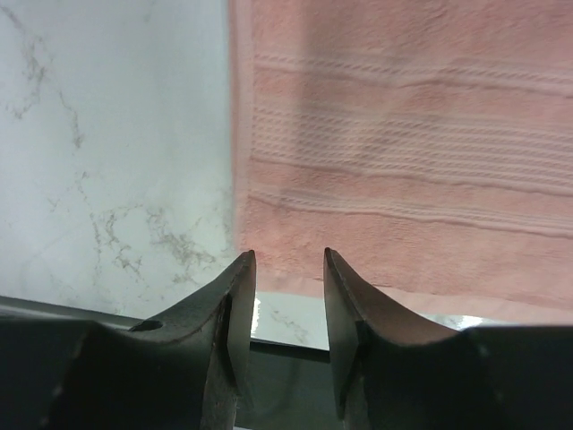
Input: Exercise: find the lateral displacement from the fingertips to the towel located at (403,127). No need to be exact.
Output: 5 centimetres to the right, roughly.
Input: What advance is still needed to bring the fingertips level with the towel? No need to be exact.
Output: Something like 5 centimetres.
